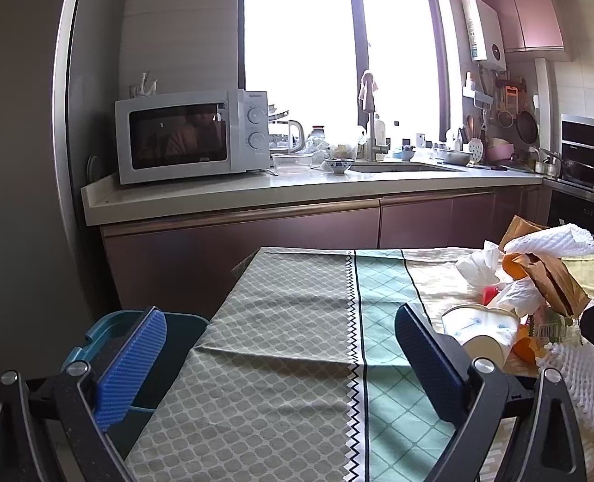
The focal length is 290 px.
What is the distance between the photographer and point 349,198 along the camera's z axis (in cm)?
73.4

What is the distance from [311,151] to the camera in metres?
1.193

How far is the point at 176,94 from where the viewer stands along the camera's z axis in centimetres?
64.9

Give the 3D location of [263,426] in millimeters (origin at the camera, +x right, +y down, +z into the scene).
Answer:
(-23, 141, 182)

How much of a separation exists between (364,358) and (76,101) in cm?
72.4

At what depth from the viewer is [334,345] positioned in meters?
0.274

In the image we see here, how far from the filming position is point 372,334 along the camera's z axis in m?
0.287

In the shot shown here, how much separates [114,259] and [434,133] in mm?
1935

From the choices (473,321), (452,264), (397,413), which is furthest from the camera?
(452,264)

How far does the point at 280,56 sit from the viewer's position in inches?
46.10

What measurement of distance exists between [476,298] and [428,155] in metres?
1.342

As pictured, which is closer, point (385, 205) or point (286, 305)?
point (286, 305)

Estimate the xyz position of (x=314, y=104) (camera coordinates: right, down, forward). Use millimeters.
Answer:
(96, -680, 1305)

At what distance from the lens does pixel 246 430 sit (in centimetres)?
17.7

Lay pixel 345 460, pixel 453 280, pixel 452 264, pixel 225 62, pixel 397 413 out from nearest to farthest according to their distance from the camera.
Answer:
pixel 345 460
pixel 397 413
pixel 453 280
pixel 452 264
pixel 225 62

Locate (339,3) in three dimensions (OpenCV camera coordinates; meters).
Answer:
(0.260, -1.303, 1.158)

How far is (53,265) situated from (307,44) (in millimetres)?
1416

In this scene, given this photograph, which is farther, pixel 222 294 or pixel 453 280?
pixel 222 294

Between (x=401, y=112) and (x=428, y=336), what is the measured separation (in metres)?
1.766

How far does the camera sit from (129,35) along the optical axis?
772 millimetres

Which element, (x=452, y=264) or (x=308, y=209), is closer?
(x=452, y=264)

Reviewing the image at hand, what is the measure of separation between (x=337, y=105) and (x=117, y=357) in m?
1.506

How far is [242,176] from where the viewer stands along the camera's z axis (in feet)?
2.592
